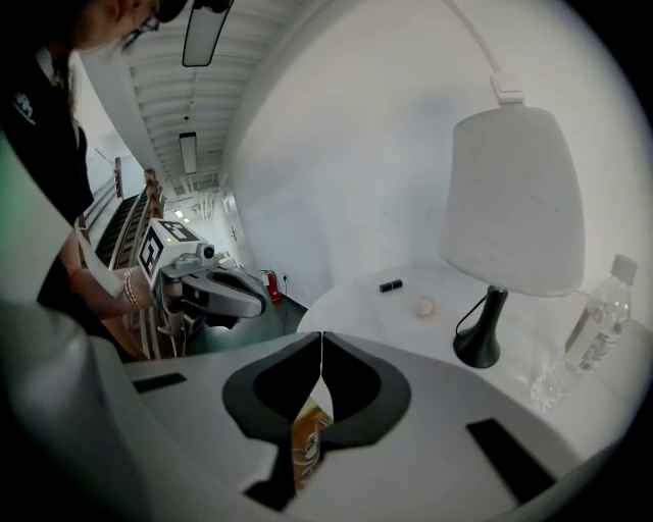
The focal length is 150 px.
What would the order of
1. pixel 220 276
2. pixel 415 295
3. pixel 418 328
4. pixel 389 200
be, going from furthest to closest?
1. pixel 389 200
2. pixel 415 295
3. pixel 418 328
4. pixel 220 276

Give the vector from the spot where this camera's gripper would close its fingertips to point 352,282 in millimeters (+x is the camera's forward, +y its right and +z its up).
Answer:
(465, 103, -45)

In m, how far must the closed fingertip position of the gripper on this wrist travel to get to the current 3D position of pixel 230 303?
0.109

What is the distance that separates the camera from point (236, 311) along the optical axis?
15.3 centimetres

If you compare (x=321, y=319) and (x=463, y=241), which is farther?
(x=321, y=319)

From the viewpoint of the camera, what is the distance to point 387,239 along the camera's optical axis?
26.28 inches

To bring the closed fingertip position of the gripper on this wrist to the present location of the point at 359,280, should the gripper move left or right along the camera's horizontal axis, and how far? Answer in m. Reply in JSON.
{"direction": "right", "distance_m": 0.132}

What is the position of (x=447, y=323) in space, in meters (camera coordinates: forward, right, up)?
(0.291, 0.282, -0.157)

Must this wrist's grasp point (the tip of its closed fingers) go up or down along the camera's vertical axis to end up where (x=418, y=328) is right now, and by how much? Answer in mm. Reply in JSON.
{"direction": "down", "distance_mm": 113}

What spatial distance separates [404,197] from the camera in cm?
54.8

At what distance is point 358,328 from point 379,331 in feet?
0.167

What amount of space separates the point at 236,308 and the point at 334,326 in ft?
0.940

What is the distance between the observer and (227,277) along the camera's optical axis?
19.7 cm

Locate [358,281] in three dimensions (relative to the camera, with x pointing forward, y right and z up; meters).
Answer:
(0.573, 0.120, -0.095)

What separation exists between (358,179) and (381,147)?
175mm

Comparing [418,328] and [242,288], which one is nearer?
[242,288]

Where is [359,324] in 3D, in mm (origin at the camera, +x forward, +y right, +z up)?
(369, 83, -173)

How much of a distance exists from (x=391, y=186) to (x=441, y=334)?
0.547 m

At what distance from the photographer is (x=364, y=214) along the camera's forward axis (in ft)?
2.317

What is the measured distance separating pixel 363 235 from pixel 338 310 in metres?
0.436

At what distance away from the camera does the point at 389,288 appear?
1.556 feet

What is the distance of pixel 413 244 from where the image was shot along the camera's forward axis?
0.585 m

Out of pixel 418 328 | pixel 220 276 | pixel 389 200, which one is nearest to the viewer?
pixel 220 276

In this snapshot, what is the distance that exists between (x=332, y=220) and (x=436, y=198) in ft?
1.786

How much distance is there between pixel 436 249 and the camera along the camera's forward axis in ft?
1.720

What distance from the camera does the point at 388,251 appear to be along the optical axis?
68.3 cm

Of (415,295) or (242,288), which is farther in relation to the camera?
(415,295)
